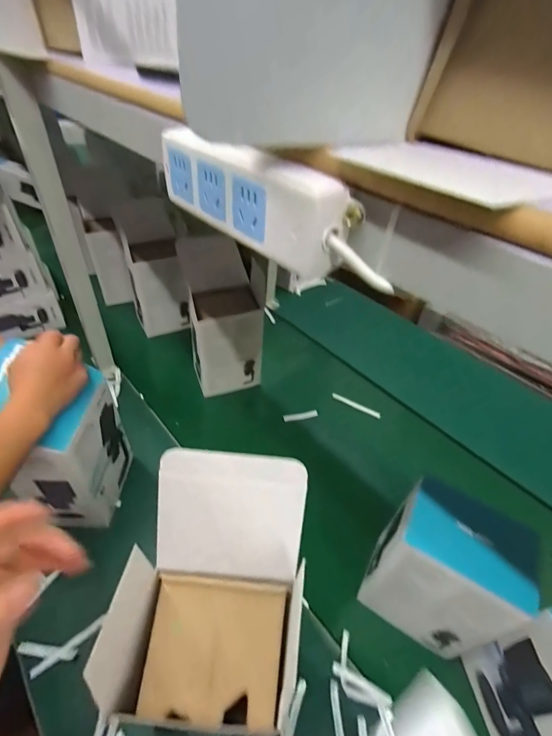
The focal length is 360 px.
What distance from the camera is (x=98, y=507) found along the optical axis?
0.60 metres

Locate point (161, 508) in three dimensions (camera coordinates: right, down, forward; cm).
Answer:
(-11.4, 14.0, 35.3)

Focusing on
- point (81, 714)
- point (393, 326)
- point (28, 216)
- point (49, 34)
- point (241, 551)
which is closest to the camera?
point (241, 551)

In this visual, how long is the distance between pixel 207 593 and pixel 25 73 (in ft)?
2.25

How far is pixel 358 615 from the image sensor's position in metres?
0.66

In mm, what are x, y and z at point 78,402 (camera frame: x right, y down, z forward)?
(-279, 48, 502)

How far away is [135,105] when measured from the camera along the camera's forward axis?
0.34 m

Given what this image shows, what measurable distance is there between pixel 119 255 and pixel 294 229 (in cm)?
100.3

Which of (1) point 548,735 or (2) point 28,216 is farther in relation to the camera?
(2) point 28,216

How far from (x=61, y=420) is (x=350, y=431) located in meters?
0.61

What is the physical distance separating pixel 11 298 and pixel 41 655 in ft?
2.56

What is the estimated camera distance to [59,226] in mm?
1318

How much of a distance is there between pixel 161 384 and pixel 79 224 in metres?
0.76

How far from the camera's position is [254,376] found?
904mm

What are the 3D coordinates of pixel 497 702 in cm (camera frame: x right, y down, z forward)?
(28.7, 43.3, 46.1)

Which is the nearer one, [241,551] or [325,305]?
[241,551]

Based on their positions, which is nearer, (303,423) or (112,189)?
(303,423)

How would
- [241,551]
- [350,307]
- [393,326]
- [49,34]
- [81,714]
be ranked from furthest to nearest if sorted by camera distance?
[350,307] → [393,326] → [49,34] → [81,714] → [241,551]

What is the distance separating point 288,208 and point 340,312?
1.00 meters

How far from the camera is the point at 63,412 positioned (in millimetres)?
477

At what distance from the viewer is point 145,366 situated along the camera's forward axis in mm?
1077

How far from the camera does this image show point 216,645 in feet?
1.12

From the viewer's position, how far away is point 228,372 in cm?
85.8
